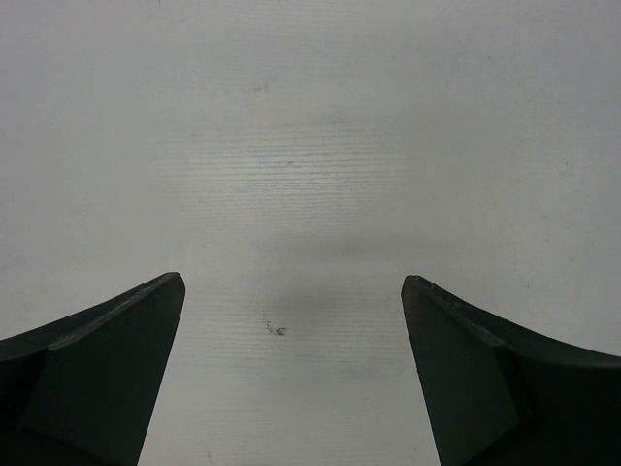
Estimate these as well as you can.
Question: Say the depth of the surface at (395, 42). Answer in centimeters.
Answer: about 28.3 centimeters

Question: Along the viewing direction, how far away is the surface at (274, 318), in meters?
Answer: about 0.294 meters

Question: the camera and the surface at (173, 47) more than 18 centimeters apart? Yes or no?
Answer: yes

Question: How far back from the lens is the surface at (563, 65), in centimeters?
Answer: about 28.2 centimeters

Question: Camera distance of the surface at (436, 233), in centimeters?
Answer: about 28.9 centimeters

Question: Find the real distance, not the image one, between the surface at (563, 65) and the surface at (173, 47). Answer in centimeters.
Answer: about 29.5 centimeters

